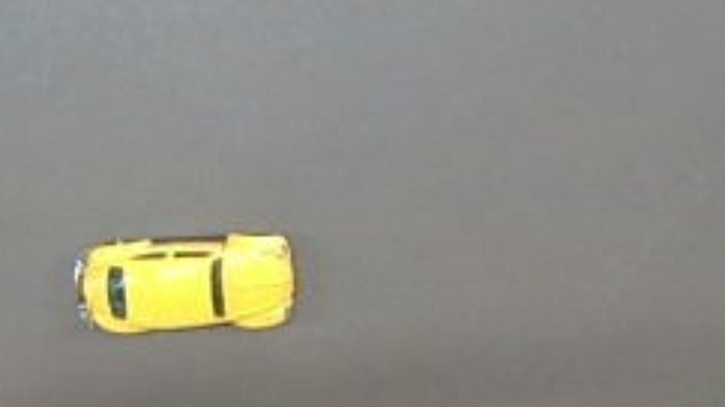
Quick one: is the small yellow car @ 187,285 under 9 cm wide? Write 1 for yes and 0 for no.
1
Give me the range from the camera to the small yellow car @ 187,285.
About 57.0 cm
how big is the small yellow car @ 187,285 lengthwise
About 10.9 cm
